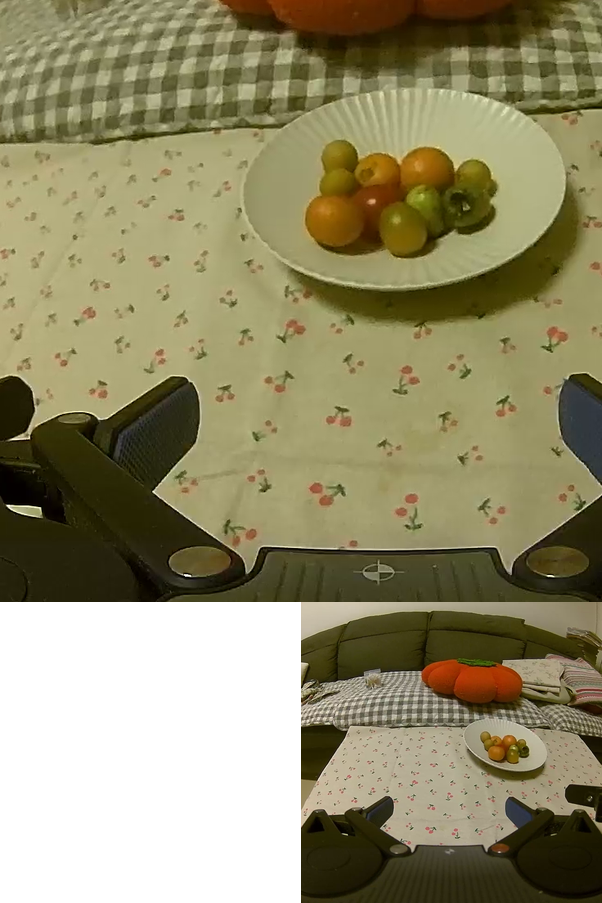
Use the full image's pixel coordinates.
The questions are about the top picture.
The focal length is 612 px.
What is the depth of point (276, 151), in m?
0.442
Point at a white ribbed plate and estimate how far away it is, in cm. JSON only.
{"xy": [503, 137], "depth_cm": 43.6}
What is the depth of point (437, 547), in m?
0.253
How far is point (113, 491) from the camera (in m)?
0.069
